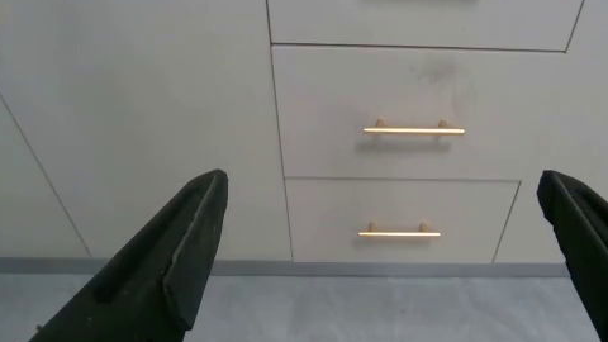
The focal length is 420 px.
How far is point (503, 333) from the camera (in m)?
0.839
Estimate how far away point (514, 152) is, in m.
0.721
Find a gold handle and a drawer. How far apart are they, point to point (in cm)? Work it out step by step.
Gold handle: pixel (373, 233), depth: about 81.4 cm
Drawer: pixel (336, 205), depth: about 78.4 cm
Offset in the image plane: about 9.0 cm
Depth offset = 81.4 - 78.4 = 3.0 cm
Straight-line distance = sqrt(offset in the image plane^2 + depth offset^2) = sqrt(9.0^2 + 3.0^2) = 9.5 cm
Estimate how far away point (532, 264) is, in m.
0.931
